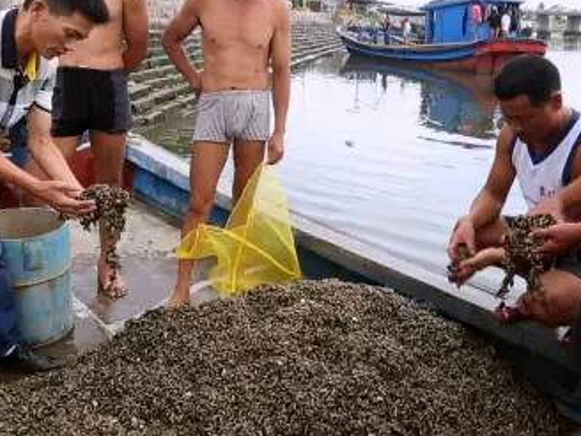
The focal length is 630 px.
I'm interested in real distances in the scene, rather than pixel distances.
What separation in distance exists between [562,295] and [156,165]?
3.30 m

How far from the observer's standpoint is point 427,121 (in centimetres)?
1479

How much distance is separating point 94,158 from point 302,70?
23502 millimetres

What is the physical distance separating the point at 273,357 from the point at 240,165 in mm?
1489

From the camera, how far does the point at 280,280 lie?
3418 mm

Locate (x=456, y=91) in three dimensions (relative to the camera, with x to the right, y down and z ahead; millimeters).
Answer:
(5322, -4070, 19968)

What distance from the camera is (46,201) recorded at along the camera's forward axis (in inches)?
96.2

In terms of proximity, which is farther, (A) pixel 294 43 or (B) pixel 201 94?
(A) pixel 294 43

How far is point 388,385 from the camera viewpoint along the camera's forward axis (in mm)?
2381

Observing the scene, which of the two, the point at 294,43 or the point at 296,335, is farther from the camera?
the point at 294,43

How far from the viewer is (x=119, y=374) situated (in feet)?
7.91

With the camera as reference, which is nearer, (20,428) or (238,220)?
(20,428)

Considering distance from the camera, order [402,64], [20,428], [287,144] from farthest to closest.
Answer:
[402,64] → [287,144] → [20,428]

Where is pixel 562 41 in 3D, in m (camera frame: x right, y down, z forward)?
(24.96, -16.18, 56.72)

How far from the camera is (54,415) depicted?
2136 millimetres

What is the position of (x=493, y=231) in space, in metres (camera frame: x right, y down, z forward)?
(1.00, 0.06, 3.08)

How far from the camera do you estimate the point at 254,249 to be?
3.32 m

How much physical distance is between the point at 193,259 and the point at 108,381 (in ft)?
3.36

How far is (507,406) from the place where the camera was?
8.10ft

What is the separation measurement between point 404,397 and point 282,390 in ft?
1.48

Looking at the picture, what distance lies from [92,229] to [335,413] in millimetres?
2858

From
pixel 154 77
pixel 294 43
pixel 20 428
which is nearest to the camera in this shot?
pixel 20 428

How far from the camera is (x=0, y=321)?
2761mm
